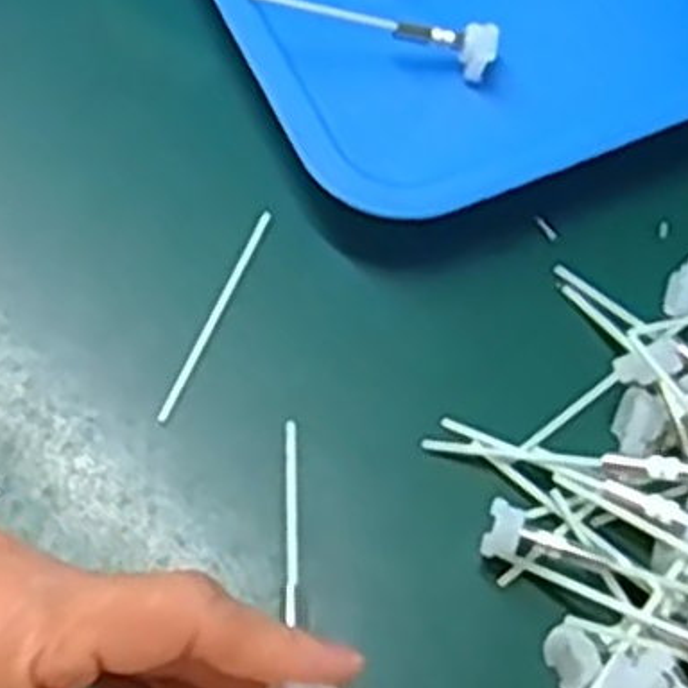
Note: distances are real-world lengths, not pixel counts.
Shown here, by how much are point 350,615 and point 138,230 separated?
0.142 meters

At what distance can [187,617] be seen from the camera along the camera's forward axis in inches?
9.93

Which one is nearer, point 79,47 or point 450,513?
point 450,513

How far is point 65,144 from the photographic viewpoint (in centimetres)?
40.8

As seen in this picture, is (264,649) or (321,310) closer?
(264,649)

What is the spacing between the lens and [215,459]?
0.367m

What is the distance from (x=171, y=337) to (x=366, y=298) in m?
0.065

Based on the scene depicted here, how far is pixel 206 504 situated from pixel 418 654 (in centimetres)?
7.5

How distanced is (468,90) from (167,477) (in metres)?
0.174

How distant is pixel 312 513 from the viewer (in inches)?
14.18

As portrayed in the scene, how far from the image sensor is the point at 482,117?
42.5cm

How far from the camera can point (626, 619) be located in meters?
0.344

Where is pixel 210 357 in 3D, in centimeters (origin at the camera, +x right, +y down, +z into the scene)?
(-4.2, 0.4, 38.0)

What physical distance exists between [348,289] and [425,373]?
1.50 inches

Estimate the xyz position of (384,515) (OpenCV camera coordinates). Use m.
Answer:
(0.012, 0.051, 0.365)

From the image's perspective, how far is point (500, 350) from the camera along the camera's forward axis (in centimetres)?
39.3

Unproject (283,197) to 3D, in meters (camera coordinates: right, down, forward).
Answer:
(-0.020, -0.048, 0.405)

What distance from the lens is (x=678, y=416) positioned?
0.361m

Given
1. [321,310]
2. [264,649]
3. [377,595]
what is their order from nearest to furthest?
[264,649]
[377,595]
[321,310]

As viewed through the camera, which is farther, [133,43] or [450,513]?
[133,43]

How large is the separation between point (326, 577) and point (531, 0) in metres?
0.230

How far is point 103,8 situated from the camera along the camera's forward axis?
1.419 ft

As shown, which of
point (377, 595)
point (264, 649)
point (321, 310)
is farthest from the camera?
point (321, 310)
